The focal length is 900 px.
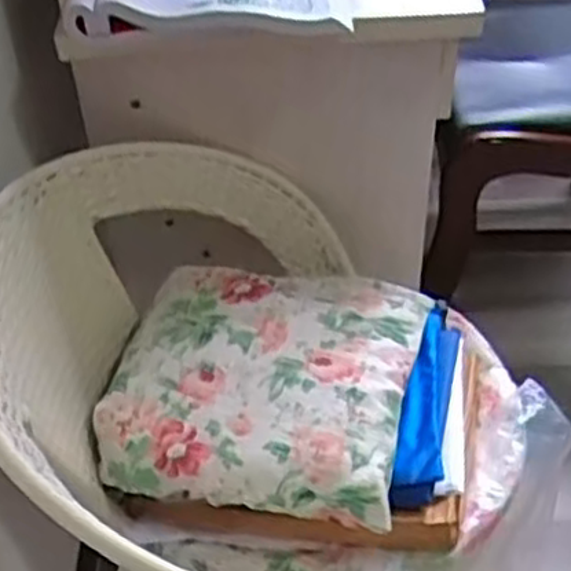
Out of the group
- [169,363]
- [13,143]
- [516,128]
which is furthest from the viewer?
[516,128]

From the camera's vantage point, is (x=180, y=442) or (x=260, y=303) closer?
(x=180, y=442)

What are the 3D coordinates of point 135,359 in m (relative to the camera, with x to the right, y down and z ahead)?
(-0.148, 0.073, 0.886)

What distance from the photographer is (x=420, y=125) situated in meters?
1.053

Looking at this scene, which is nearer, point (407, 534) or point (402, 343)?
point (407, 534)

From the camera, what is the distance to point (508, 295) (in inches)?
61.76

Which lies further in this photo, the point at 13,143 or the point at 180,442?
the point at 13,143

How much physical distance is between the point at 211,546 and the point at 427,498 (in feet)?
0.683

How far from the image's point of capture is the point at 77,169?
3.006 feet

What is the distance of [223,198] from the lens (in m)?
1.023

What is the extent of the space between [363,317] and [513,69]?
0.608 m

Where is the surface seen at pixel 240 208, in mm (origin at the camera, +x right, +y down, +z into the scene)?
(-52, -88, 1033)

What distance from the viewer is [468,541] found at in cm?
82.0

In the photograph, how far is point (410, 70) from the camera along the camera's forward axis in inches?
37.55

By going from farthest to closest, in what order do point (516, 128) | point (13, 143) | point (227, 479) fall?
point (516, 128) > point (13, 143) > point (227, 479)

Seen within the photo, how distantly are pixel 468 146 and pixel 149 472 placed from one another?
702mm

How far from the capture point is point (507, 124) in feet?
4.145

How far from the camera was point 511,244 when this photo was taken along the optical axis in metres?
1.404

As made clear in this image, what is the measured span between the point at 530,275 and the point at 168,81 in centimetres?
85.5

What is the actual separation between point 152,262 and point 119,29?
0.412m

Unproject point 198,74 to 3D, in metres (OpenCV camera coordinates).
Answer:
(-0.086, -0.208, 0.892)

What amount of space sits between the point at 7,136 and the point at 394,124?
43.3 centimetres

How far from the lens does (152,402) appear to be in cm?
83.4
